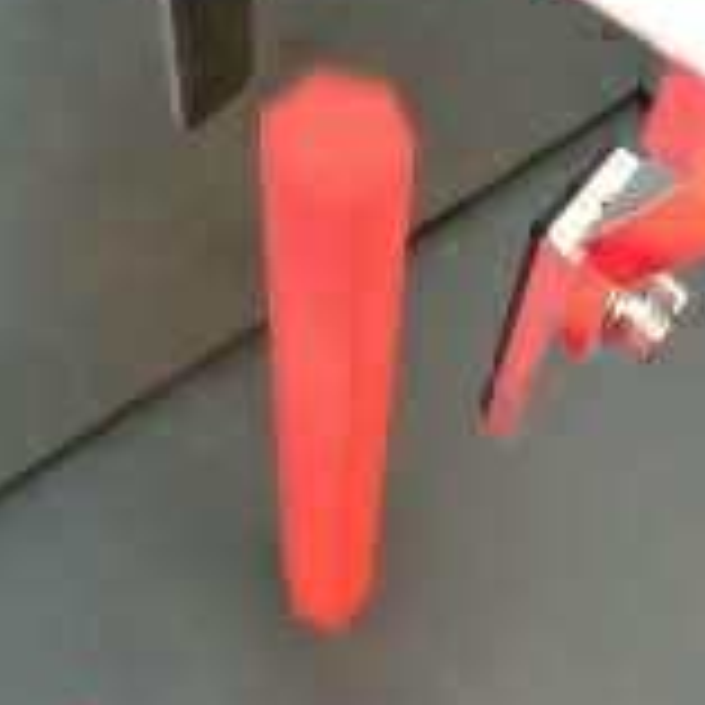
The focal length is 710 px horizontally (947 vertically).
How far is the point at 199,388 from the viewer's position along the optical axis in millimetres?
302

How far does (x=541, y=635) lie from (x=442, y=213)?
0.163m

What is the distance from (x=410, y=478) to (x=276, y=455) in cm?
5.5

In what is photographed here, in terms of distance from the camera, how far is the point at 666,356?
323 millimetres

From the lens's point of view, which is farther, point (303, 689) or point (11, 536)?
point (11, 536)

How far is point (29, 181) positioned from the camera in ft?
0.871

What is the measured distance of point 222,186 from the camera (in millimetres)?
301

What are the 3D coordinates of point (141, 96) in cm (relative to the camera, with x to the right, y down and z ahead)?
(-8.7, -7.9, 28.4)

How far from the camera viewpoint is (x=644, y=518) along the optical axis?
0.925 ft

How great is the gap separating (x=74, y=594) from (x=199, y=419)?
7.3cm

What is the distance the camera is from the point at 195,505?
10.82 inches

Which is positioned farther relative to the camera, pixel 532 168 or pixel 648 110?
pixel 648 110

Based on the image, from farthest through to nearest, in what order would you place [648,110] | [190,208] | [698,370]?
[648,110], [698,370], [190,208]

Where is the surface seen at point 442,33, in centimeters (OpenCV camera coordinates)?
(4.3, -11.6, 34.7)

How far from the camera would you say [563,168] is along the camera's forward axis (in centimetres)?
38.5

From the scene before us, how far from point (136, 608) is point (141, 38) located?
0.558ft

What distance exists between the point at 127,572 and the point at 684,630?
0.205 metres

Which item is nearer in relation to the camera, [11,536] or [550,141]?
[11,536]

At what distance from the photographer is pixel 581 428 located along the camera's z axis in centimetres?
30.2

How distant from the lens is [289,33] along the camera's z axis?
31.1 centimetres

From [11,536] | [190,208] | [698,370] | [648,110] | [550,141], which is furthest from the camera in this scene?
[648,110]

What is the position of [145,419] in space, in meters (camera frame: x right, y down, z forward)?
(-0.088, 0.021, 0.293)

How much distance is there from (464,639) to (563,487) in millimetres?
66
